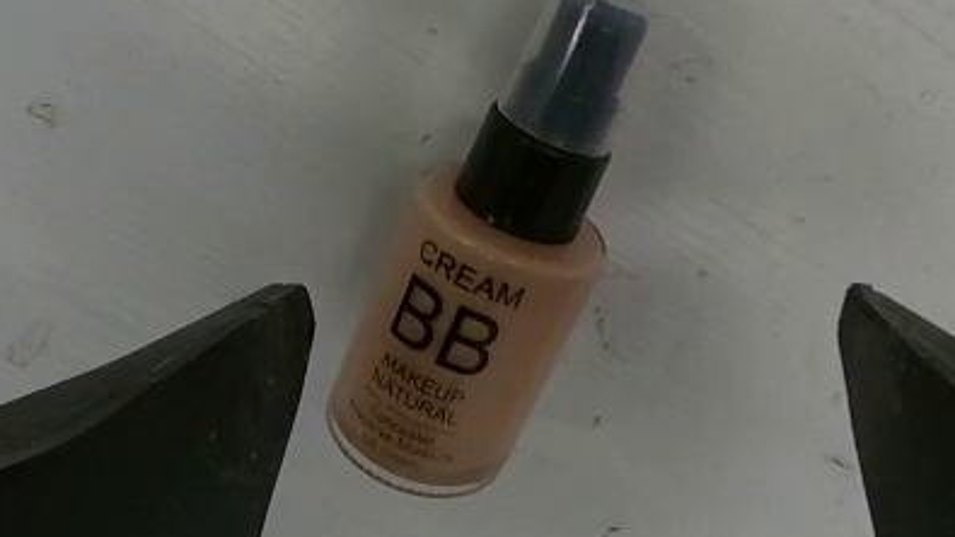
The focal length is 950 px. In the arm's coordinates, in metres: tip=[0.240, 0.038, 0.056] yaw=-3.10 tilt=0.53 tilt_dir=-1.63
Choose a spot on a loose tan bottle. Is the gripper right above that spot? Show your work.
Loose tan bottle: pixel (470, 318)
Going straight down, the gripper lands at: (571, 276)
Offset right in the picture: about -0.017 m
Offset up in the picture: about -0.005 m
Picture right, in the arm's axes = (cos(yaw), sin(yaw)) = (cos(-3.10), sin(-3.10)) = (-0.999, -0.042)
Picture up, in the arm's axes = (-sin(yaw), cos(yaw)) = (0.042, -0.999)
Move = offset right * picture right + offset up * picture up = -0.017 * (-0.999, -0.042) + (-0.005) * (0.042, -0.999) = (0.017, 0.006) m
Goal = tip + move = (0.240, 0.038) + (0.017, 0.006) = (0.257, 0.044) m
Distance to move = sqrt(0.017^2 + 0.006^2) = 0.018 m
Lined up (within 0.02 m)? 0.018 < 0.02, so yes
